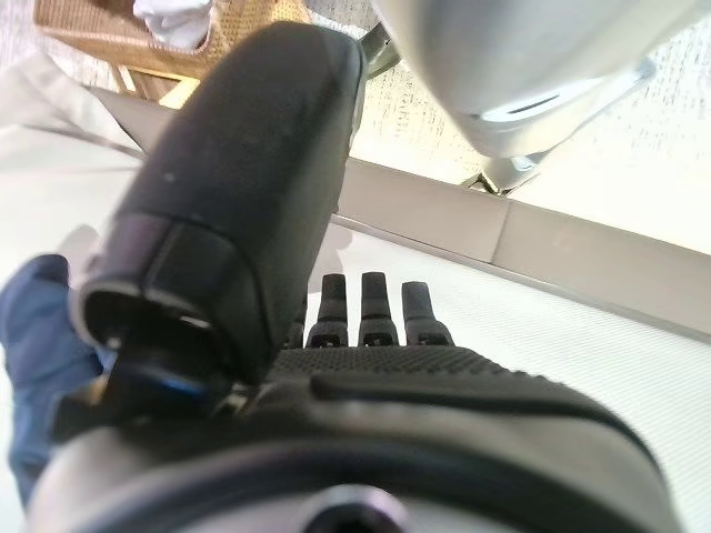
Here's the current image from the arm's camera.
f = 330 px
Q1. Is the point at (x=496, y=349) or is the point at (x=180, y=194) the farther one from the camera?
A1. The point at (x=496, y=349) sits farther back.

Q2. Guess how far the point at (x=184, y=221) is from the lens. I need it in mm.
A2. About 52 mm.

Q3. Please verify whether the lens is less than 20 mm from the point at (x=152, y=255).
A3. Nope

